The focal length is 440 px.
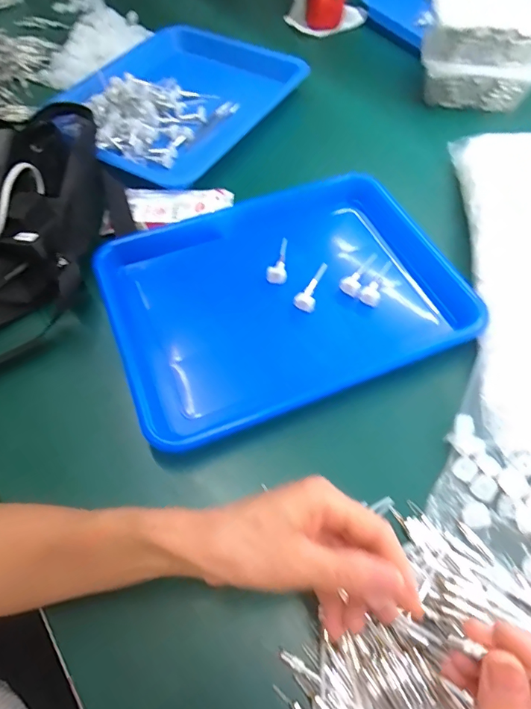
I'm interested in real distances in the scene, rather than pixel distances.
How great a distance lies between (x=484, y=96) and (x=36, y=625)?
0.857 m

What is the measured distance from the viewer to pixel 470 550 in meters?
0.326

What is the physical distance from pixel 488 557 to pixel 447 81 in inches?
24.30

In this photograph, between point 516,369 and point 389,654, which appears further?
point 516,369

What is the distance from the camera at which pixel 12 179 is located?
1.476 ft

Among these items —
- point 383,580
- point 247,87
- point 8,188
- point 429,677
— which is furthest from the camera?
point 247,87

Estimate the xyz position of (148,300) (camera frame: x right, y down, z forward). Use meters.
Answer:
(-0.123, -0.057, 0.466)

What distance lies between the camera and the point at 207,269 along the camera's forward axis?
0.486 meters

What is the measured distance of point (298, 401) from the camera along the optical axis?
1.219 feet

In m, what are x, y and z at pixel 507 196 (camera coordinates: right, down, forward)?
(0.256, -0.167, 0.469)

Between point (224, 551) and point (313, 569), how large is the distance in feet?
0.159

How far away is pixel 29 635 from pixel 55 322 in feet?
1.012

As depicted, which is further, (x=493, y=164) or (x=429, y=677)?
(x=493, y=164)

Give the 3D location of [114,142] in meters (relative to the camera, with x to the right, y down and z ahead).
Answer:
(-0.198, -0.278, 0.581)

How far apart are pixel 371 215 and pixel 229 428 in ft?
0.998

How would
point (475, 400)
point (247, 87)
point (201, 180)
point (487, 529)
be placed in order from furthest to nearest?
point (247, 87), point (201, 180), point (475, 400), point (487, 529)

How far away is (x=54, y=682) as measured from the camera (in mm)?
420

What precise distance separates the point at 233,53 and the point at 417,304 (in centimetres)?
58.0

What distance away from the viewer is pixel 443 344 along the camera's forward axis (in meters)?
0.403

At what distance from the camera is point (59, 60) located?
680 millimetres

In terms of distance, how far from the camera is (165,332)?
0.448 m

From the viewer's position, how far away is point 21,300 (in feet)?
1.450

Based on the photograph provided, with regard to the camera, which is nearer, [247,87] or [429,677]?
[429,677]
